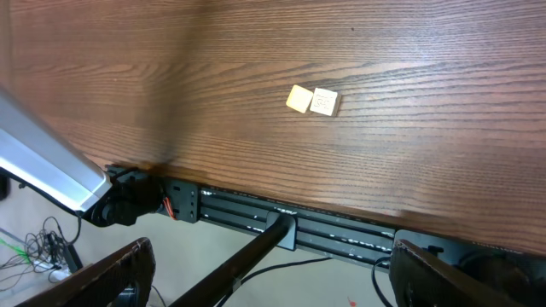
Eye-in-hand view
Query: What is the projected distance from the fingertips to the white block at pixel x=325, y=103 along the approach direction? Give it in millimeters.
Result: Approximately 277 millimeters.
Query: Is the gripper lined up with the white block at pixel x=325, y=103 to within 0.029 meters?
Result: No.
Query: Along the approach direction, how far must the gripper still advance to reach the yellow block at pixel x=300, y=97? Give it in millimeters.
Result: Approximately 293 millimeters.
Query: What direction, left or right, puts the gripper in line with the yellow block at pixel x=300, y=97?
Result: Right.
